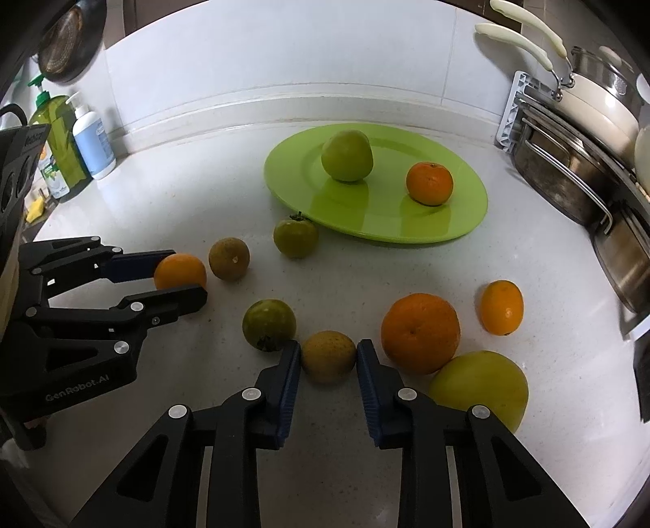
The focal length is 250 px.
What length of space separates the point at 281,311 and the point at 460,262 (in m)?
0.139

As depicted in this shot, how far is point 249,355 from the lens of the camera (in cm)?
13.3

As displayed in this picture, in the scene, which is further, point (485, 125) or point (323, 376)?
point (485, 125)

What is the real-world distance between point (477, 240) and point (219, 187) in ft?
0.838

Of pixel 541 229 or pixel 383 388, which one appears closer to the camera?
pixel 383 388

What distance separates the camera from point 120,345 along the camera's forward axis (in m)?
0.072

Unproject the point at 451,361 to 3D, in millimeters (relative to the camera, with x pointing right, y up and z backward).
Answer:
(58, -39, -104)

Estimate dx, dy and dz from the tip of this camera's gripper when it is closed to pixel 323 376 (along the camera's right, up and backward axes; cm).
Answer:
(-0.3, -1.0, 1.7)

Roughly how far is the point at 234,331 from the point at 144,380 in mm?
73

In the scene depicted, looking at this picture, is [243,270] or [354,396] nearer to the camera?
[354,396]

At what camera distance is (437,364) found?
4.12 inches

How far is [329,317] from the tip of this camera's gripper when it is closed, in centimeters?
2.4

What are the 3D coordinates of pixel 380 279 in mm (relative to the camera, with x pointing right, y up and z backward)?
(35, -1, -166)

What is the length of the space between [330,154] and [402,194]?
74 millimetres

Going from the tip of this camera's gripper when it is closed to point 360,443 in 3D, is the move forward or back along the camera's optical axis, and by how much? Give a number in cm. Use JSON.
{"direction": "back", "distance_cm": 2.3}

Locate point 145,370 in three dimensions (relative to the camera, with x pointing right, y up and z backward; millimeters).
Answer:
(-118, -59, -122)

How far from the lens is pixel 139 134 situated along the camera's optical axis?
1.014ft

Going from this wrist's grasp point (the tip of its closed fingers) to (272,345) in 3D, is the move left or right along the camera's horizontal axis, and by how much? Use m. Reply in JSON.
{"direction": "left", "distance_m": 0.029}

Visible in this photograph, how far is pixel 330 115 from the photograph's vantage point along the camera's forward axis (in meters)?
0.339

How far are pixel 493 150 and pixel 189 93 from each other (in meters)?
0.538

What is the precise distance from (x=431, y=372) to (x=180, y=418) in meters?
0.108

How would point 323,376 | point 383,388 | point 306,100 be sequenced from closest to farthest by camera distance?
point 383,388
point 323,376
point 306,100

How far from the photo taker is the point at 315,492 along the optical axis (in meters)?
0.090

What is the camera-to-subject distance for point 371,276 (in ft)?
0.548

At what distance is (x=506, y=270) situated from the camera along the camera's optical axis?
0.567ft

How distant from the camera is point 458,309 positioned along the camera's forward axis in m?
0.152

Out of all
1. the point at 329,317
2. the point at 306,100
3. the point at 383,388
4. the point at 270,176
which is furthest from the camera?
the point at 306,100
